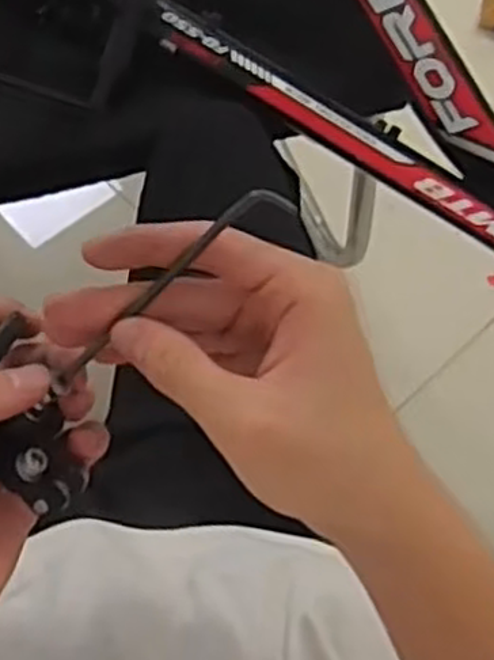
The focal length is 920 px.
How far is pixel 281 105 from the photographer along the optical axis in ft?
2.538

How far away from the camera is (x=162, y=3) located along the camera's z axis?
760 mm

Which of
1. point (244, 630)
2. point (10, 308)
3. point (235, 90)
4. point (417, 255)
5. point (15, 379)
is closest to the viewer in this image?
point (15, 379)

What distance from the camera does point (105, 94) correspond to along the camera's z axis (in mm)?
775

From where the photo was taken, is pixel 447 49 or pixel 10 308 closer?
pixel 10 308

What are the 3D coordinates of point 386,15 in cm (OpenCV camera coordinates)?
(11.7, -26.4, 76.7)

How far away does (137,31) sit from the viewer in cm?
77.1

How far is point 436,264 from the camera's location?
1242mm

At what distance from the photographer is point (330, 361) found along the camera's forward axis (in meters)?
0.319

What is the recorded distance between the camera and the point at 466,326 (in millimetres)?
1244

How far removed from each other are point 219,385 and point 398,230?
96.1 centimetres

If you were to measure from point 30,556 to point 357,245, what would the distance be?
748 millimetres

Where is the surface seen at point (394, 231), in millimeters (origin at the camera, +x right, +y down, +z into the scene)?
(194, -133, 1243)

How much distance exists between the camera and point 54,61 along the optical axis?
0.815 meters

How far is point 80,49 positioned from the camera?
0.825 metres

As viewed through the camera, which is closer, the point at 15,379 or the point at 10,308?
the point at 15,379

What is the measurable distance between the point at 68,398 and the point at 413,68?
53.0cm

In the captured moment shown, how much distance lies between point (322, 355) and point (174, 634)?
0.175m

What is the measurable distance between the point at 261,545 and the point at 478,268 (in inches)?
32.81

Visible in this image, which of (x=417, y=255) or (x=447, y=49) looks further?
(x=417, y=255)

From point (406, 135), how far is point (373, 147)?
0.130 ft

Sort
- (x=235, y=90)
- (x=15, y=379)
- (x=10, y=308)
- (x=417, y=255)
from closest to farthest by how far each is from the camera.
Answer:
(x=15, y=379) < (x=10, y=308) < (x=235, y=90) < (x=417, y=255)

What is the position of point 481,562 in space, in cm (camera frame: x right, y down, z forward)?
(8.0, 7.9, 33.9)
